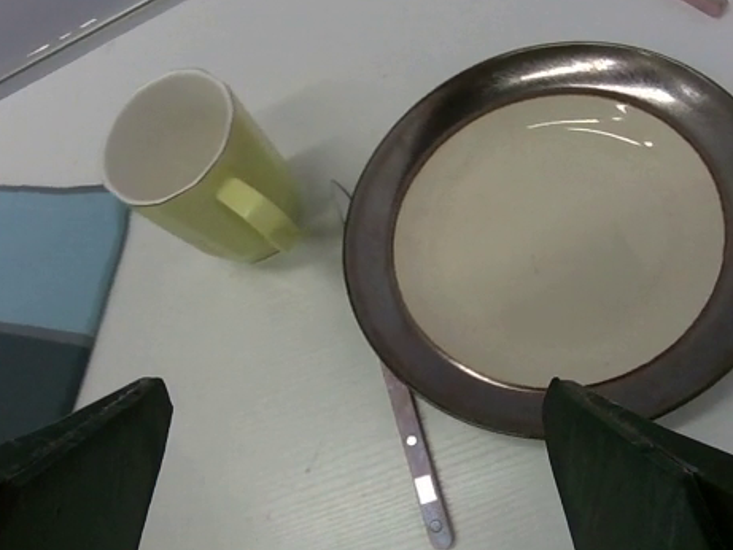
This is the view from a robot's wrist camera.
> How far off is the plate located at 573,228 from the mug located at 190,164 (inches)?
about 8.3 inches
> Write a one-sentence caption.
A yellow-green mug and a dark-rimmed plate sit on a white table, with a utensil partly hidden under the plate.
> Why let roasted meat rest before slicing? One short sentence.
Resting helps the meat keep its juices when it is cut.
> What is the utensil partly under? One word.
Plate
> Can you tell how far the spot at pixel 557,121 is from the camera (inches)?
about 14.7 inches
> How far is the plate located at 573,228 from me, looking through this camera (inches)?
about 13.8 inches
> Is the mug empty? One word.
Yes
